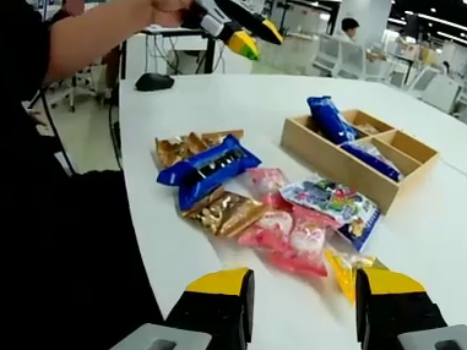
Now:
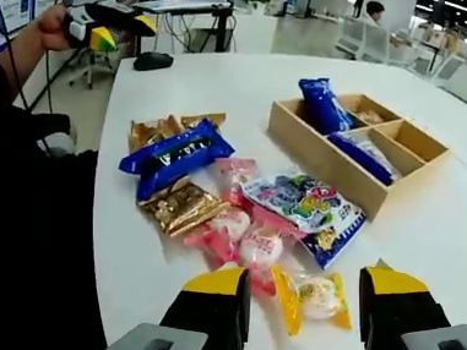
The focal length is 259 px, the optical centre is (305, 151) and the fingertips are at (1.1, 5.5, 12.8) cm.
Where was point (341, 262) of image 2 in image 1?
[371, 246]
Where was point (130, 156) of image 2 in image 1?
[167, 169]
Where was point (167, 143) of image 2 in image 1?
[199, 157]
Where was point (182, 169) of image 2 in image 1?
[218, 179]
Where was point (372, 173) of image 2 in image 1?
[383, 173]
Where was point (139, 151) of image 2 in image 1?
[175, 164]
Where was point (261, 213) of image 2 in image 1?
[301, 211]
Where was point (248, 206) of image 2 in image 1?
[287, 207]
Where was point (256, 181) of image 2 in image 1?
[289, 186]
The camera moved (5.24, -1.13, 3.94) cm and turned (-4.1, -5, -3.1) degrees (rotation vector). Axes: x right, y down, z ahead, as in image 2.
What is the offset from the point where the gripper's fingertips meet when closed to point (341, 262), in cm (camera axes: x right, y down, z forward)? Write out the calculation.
Match in image 1: (371, 246)
Lens distortion: small
Corrected for the turn = (371, 246) rotated by (4.1, 5, 3.1) degrees = (389, 232)
Shift in x = 389 - 341 = 48 px
Pixels from centre = 389 - 305 = 84 px
Depth = (focal length * move right - pixels from centre * move ahead) / shift = (259 * 5.24 - 84 * 3.94) / 48 = (1357.16 - 330.96) / 48 = 1026.2 / 48 = 21.4 cm
Right of the camera: about 3.2 cm
Down from the camera: about 9.9 cm
Offset = (right, down, depth) - fingertips = (3.2, 9.9, 21.4) - (1.1, 5.5, 12.8) = (2.1, 4.4, 8.6) cm
Would closing now pinch that exact spot? no
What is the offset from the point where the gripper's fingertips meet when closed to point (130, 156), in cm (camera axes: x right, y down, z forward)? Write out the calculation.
Match in image 1: (167, 169)
Lens distortion: too large to triangulate
Estimated depth: about 21.1 cm
Right of the camera: about -17.1 cm
Down from the camera: about 0.4 cm
Offset = (right, down, depth) - fingertips = (-17.1, 0.4, 21.1) - (1.1, 5.5, 12.8) = (-18.2, -5.1, 8.3) cm
Would closing now pinch that exact spot? no
